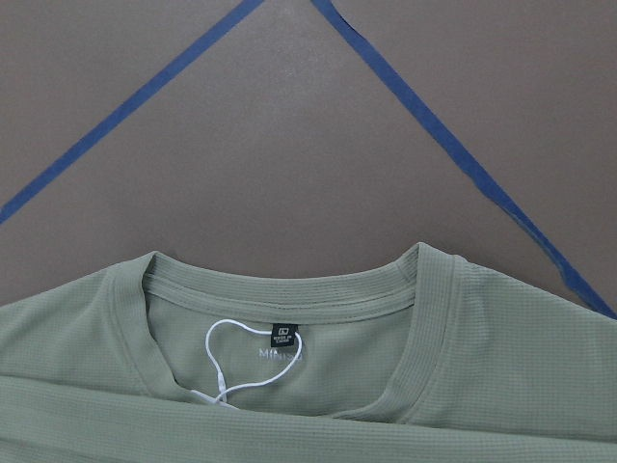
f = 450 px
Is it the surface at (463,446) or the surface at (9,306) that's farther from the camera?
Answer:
The surface at (9,306), by depth.
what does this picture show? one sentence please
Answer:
a pale green crew neck shirt lies on a brownish-grey surface with strips of blue tape, with a white string looped through the tag at its collar.
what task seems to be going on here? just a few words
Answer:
probably folding a shirt
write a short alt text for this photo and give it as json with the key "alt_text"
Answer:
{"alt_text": "a light green shirt with a black neck label and a white string loop, lying on a brownish surface marked with blue tape"}
